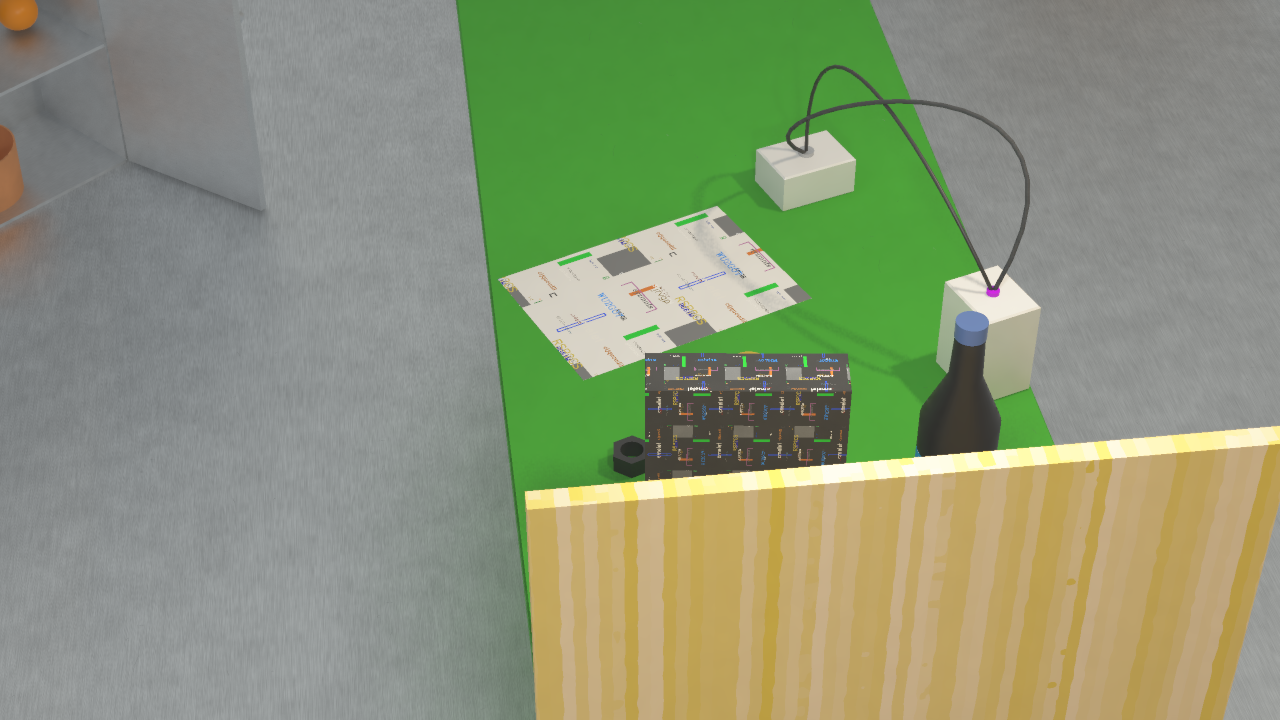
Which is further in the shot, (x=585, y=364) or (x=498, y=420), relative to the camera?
(x=498, y=420)

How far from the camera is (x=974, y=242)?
359.0 centimetres

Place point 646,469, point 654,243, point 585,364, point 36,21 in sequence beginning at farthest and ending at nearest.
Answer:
point 36,21, point 654,243, point 585,364, point 646,469

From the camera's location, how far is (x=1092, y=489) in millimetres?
1632

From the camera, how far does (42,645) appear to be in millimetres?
2880

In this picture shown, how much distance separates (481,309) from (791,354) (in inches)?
62.84

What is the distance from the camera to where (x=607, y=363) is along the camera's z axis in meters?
2.335

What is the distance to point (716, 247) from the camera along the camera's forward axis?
2501mm

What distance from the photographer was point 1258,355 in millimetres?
3355

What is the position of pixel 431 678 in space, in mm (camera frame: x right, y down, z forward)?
(-279, 426, 2832)

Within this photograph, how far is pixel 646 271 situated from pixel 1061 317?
46.44 inches

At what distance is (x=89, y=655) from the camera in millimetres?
2865

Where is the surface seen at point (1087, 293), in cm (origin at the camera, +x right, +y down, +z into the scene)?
(73.6, -10.9, 348.0)

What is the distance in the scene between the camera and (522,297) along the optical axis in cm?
242.7

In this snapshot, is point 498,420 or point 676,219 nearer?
point 676,219

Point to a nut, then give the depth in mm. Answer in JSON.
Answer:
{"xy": [627, 462], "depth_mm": 2180}

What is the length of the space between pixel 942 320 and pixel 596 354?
382 millimetres

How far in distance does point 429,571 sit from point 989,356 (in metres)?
1.048
